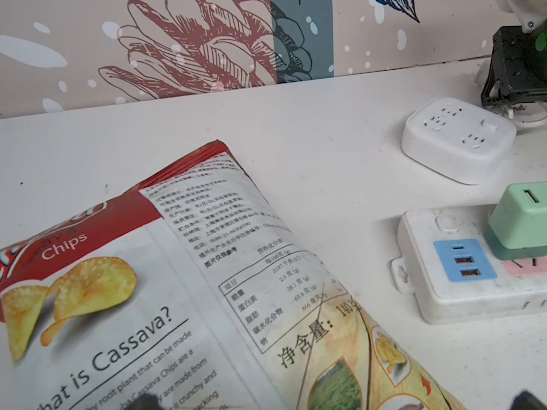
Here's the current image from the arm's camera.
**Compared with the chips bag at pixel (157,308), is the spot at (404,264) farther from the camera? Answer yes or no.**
Yes

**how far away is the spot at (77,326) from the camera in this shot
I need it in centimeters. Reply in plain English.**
The spot at (77,326) lies at roughly 17.6 centimeters from the camera.

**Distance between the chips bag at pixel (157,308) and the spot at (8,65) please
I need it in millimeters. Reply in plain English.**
The distance separating the chips bag at pixel (157,308) and the spot at (8,65) is roughly 413 millimeters.

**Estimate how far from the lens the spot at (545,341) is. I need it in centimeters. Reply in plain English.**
From where the picture was taken, the spot at (545,341) is about 20.9 centimeters away.

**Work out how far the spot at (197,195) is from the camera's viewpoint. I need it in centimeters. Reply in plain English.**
The z-distance from the camera to the spot at (197,195) is 22.8 centimeters.

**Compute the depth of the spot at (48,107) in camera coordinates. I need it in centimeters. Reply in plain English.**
In camera coordinates, the spot at (48,107) has a depth of 49.1 centimeters.

